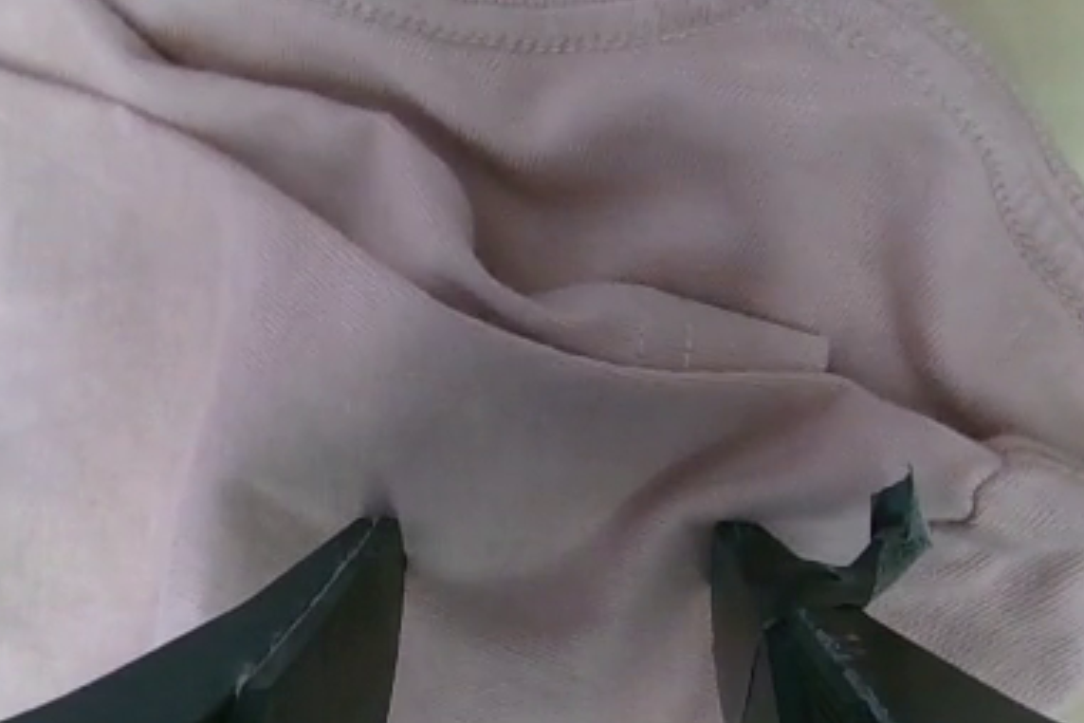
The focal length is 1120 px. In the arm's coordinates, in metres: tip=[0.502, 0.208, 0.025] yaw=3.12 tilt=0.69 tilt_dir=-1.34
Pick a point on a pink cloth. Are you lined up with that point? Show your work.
Pink cloth: at (206, 152)
Spot straight below the gripper: (557, 550)
Offset right in the image ≈ -0.047 m
Offset up in the image ≈ 0.053 m
Image right, in the arm's axes = (cos(yaw), sin(yaw)) = (cos(3.12), sin(3.12)) = (-1.000, 0.022)
Image up, in the arm's axes = (-sin(yaw), cos(yaw)) = (-0.022, -1.000)
Move = offset right × image right + offset up × image up = -0.047 × (-1.000, 0.022) + 0.053 × (-0.022, -1.000) = (0.046, -0.054) m
New position = tip + move = (0.502, 0.208) + (0.046, -0.054) = (0.548, 0.154) m
Distance to move = √(0.046² + (-0.054)²) = 0.071 m
Lined up (within 0.02 m)? 0.071 ≥ 0.02, so no
